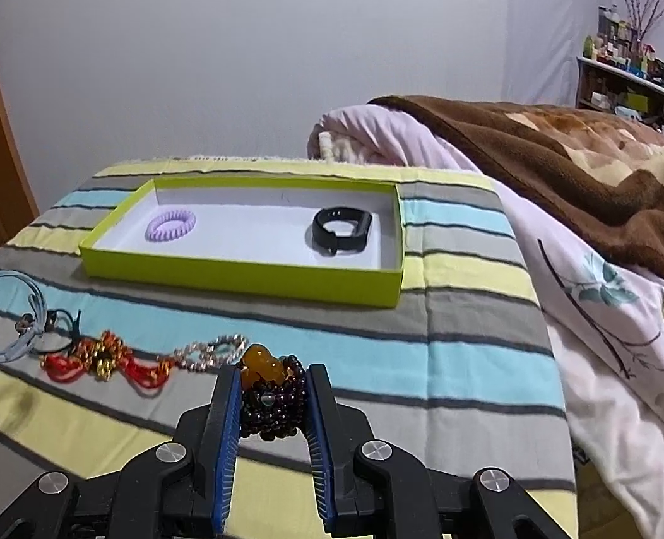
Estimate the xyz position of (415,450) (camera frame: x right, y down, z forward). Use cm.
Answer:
(4.9, 9.8, 19.3)

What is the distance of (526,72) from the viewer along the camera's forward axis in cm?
162.8

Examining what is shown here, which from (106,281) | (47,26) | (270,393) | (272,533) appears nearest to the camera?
(270,393)

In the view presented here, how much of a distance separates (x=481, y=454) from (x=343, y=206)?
27.9 centimetres

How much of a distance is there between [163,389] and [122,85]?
126.5 cm

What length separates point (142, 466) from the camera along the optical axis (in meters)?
0.064

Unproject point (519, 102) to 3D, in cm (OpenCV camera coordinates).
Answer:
(100.1, -84.8, 171.3)

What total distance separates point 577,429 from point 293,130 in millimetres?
1350

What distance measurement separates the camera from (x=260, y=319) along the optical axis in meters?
0.274

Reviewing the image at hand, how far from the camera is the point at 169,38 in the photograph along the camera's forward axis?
41.48 inches

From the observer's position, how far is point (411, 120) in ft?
2.202

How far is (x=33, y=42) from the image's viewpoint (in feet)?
2.793

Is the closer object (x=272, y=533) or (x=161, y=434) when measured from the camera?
(x=272, y=533)

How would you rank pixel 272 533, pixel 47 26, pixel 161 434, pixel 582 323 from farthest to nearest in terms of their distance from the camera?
1. pixel 47 26
2. pixel 582 323
3. pixel 161 434
4. pixel 272 533

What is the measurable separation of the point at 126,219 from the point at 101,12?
109.9 centimetres

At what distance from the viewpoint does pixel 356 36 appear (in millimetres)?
1280

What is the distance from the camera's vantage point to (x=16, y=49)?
834 mm

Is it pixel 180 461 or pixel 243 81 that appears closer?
pixel 180 461

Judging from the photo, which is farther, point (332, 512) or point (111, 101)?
point (111, 101)

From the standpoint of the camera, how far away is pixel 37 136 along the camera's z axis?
1039mm

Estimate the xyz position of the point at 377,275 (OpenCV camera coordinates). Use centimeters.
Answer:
(3.2, 0.4, 26.9)

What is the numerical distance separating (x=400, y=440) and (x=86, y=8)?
143.2 centimetres

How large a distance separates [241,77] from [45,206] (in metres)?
0.897
